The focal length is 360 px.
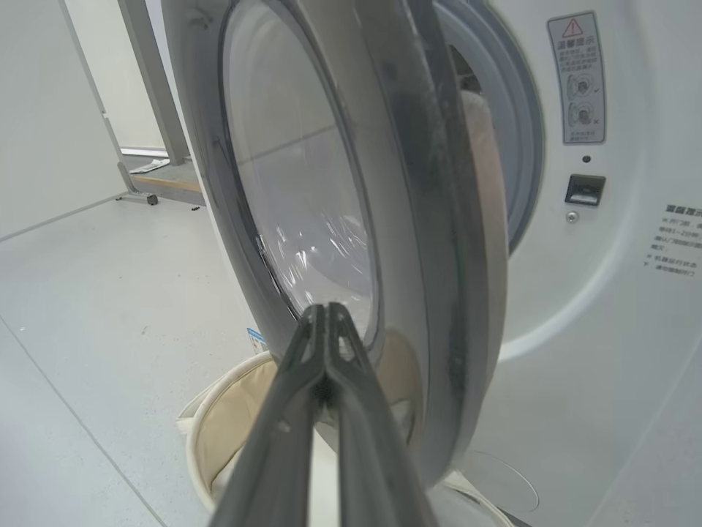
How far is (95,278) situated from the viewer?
4.137 ft

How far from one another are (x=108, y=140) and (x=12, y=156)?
0.458 m

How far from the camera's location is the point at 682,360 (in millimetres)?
273

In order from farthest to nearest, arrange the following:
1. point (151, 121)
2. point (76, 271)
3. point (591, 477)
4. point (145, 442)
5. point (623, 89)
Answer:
point (151, 121), point (76, 271), point (145, 442), point (591, 477), point (623, 89)

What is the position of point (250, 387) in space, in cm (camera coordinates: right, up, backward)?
(-15.6, -19.1, -54.5)

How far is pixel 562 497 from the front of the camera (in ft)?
1.342

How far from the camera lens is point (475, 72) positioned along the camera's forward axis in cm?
27.3

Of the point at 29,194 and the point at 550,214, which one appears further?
the point at 29,194

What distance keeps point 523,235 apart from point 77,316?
1.266 meters

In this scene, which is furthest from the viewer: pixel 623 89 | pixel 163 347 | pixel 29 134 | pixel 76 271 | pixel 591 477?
pixel 29 134

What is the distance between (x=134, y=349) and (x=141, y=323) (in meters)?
0.115

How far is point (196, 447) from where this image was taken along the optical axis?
1.455 feet

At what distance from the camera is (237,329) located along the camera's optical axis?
0.928 m

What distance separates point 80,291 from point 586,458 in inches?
57.08

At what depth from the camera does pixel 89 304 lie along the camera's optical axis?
110.7cm

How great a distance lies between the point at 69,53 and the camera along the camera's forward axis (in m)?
1.645

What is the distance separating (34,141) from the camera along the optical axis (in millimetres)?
1639

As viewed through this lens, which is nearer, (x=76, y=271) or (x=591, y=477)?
(x=591, y=477)

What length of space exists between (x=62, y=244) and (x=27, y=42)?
3.154 feet

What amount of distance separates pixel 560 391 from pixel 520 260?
0.425 ft

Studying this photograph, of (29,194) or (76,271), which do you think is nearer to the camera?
(76,271)

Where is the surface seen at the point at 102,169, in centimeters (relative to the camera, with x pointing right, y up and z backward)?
(-140.9, 53.3, -191.3)

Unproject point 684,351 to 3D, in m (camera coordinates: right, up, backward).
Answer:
(0.242, -0.064, -0.269)
